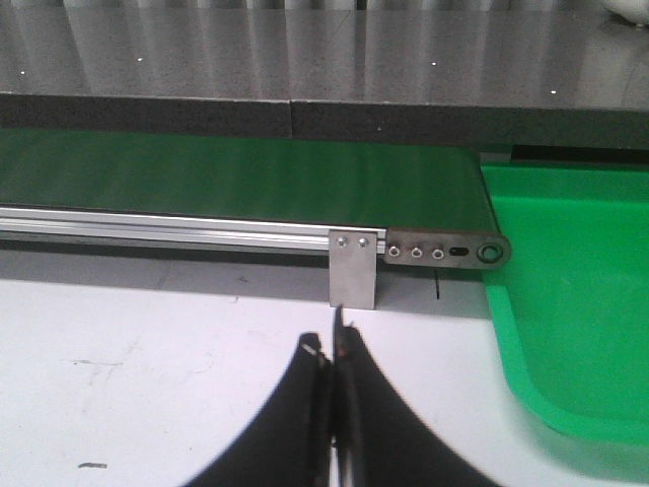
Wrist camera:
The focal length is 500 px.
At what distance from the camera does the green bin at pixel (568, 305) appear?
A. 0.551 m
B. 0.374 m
B
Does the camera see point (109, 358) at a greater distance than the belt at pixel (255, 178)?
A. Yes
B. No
B
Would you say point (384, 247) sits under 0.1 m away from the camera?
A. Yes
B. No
B
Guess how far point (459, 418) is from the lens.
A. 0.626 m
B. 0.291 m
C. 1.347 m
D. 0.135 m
B
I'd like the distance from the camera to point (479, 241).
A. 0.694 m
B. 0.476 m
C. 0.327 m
C
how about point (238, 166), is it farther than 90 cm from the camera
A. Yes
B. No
B
